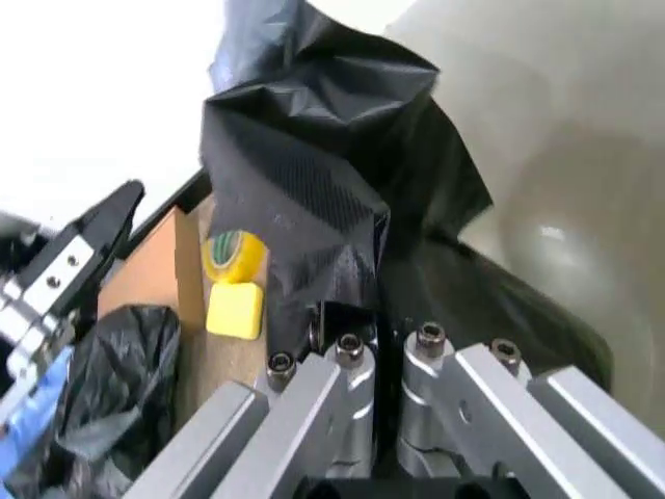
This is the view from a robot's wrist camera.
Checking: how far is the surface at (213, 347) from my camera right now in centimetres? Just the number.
62.7
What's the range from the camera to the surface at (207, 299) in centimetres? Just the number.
66.5
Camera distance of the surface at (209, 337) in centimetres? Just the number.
63.8
